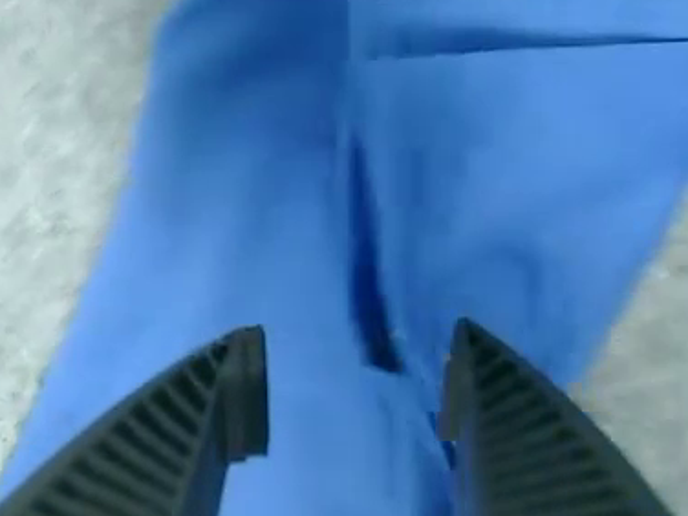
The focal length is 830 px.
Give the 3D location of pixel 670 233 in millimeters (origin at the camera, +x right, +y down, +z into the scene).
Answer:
(70, -5, 182)

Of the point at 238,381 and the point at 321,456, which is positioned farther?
the point at 321,456

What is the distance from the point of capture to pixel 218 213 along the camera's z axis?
0.19 metres

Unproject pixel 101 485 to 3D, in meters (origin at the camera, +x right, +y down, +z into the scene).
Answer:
(-0.028, 0.026, 0.096)

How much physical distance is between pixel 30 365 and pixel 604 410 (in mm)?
140

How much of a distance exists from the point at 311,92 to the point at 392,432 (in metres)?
0.08

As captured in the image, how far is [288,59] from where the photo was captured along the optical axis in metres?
0.18

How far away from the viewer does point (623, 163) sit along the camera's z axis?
17.8 cm

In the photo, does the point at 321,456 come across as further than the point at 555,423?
Yes

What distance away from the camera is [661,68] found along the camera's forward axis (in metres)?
0.17

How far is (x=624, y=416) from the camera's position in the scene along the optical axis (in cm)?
19.5

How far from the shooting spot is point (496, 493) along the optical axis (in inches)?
3.80

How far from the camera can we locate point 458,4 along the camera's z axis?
172 millimetres

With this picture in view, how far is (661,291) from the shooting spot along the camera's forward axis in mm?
186

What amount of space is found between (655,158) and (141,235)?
11.6 centimetres

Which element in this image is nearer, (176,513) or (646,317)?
(176,513)

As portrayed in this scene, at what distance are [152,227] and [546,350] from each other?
9.4 centimetres

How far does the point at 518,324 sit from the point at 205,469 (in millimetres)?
99

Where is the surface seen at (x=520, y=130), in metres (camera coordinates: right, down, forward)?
(0.037, -0.027, 0.177)

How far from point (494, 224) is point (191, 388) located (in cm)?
8.9

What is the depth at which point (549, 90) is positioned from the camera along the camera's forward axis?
174 mm
